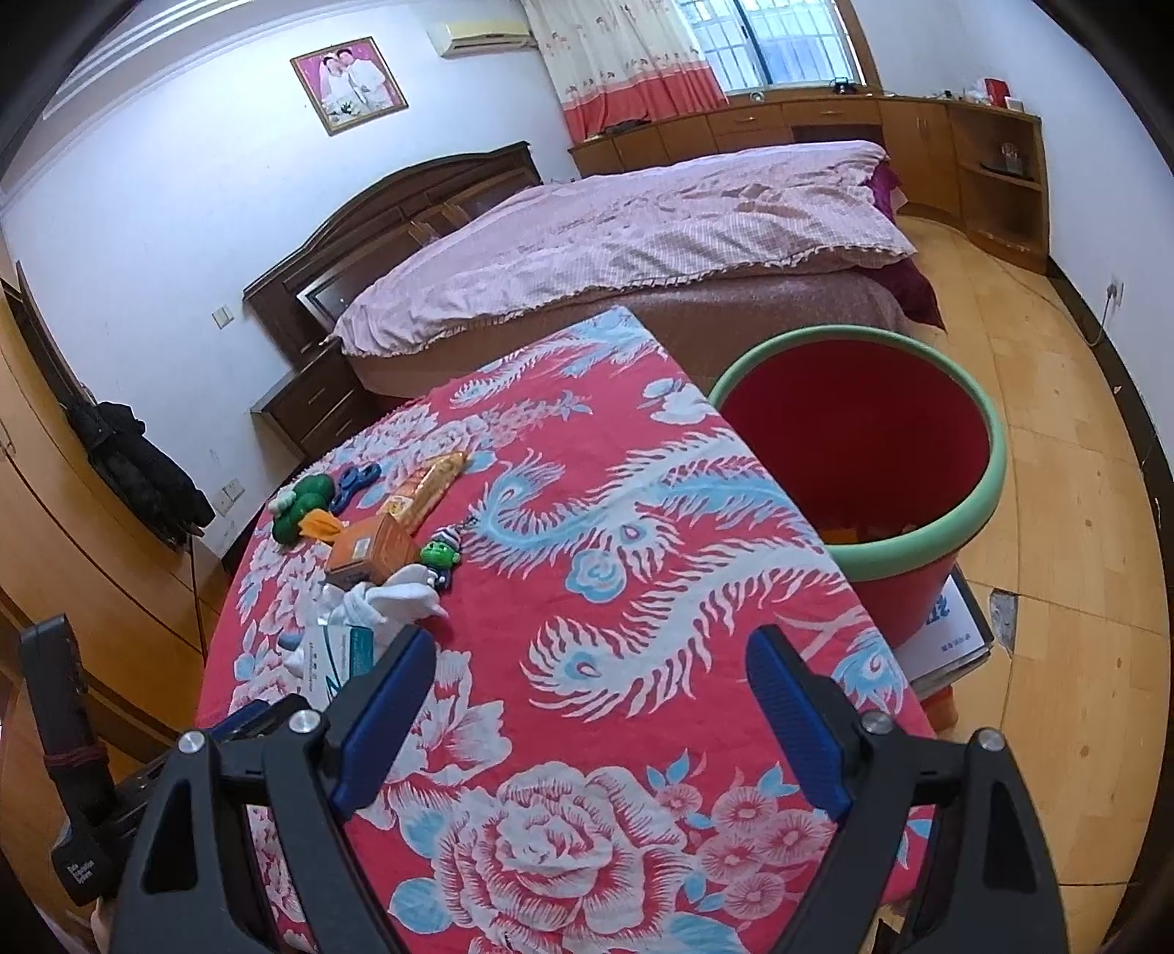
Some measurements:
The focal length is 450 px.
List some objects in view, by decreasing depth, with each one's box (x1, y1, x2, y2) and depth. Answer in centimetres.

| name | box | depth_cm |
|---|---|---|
| bed | [244, 142, 941, 405] | 213.4 |
| wooden nightstand | [252, 339, 382, 461] | 159.0 |
| blue scissors | [329, 464, 381, 517] | 42.7 |
| green plush toy | [268, 474, 335, 546] | 41.4 |
| red trash bin | [710, 326, 1007, 647] | 37.3 |
| orange snack package | [379, 451, 469, 534] | 32.8 |
| green toy figurine | [418, 521, 470, 593] | 28.0 |
| brown cardboard box | [325, 514, 419, 589] | 25.3 |
| white cloth | [282, 564, 448, 679] | 23.6 |

